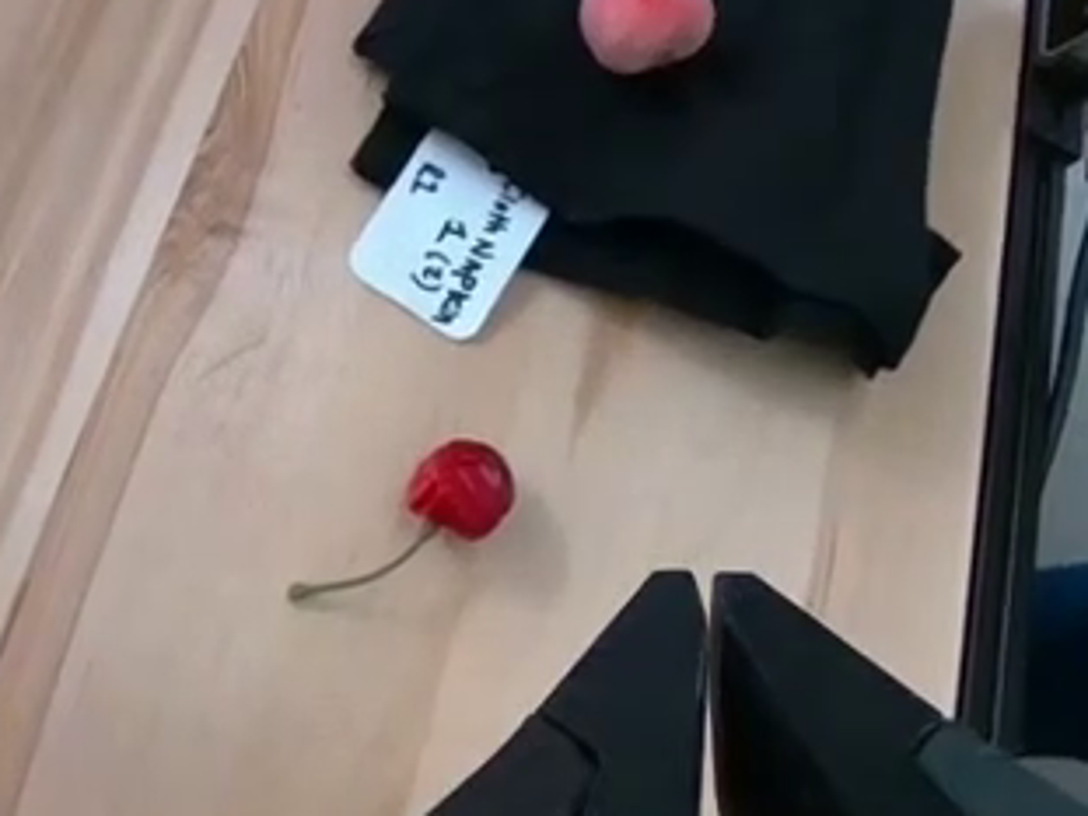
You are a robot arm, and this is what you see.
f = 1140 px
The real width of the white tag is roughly 3.5 cm.
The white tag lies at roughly 28.1 cm from the camera.
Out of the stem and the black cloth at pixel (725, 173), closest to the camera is the stem.
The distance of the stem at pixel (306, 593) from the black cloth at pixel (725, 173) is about 14.7 cm.
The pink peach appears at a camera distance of 28.9 cm.
